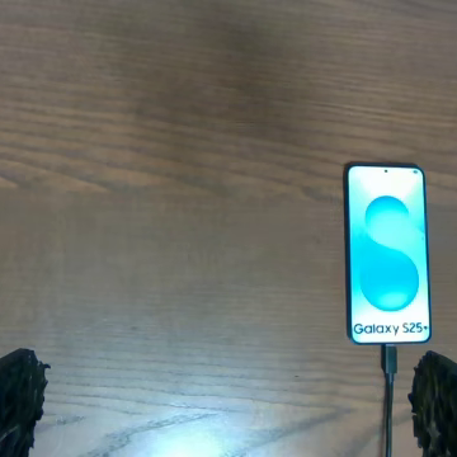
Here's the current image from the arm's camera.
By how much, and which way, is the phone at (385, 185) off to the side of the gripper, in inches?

5 to the right

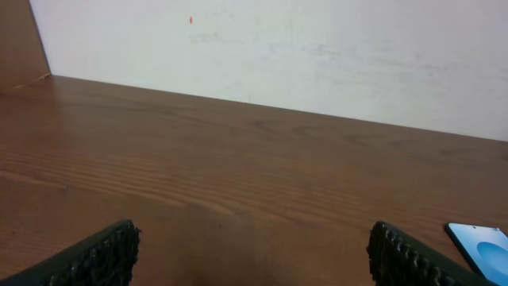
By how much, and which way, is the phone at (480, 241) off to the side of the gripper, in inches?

11 to the right

